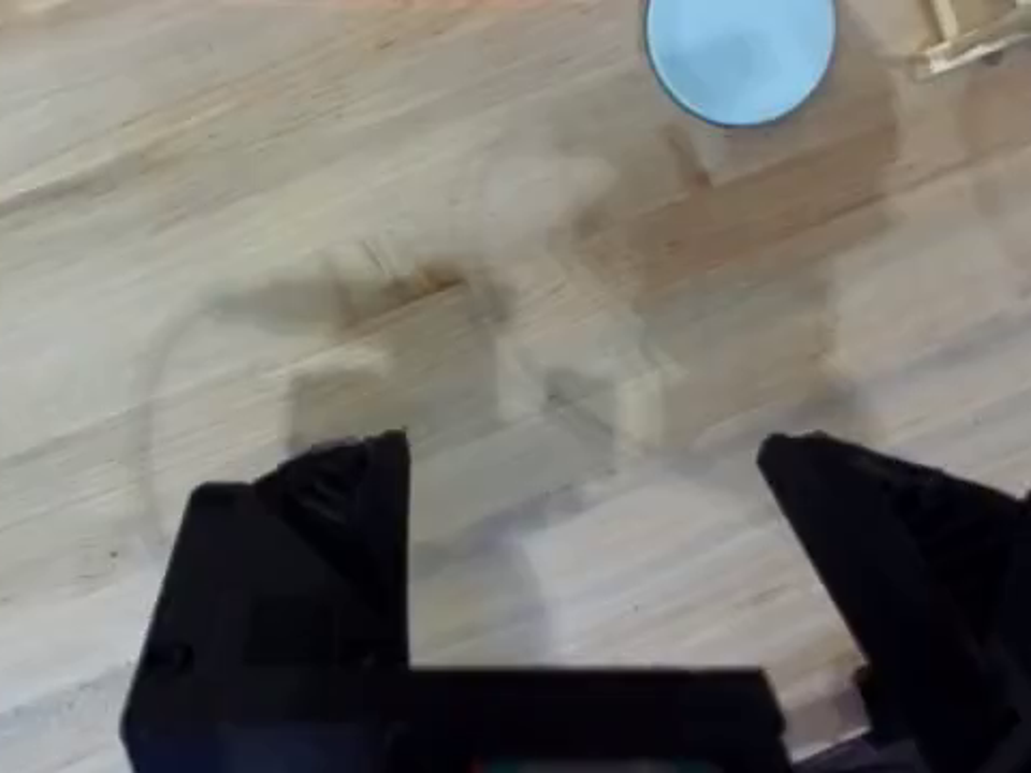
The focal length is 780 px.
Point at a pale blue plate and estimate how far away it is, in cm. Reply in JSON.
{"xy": [739, 52], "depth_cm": 47.0}
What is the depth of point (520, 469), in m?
0.476
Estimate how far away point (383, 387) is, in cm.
46.8
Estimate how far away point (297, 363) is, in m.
0.464
